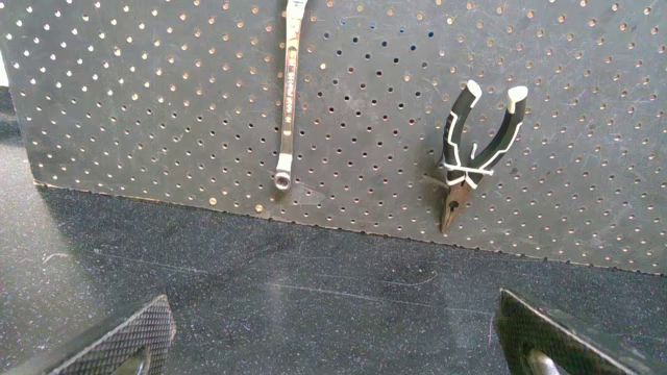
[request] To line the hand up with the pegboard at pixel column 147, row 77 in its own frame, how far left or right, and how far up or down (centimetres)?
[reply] You'd move 18.9 cm left and 2.5 cm up.
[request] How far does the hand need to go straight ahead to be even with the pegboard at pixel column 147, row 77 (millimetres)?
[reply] 254 mm in the pointing direction.
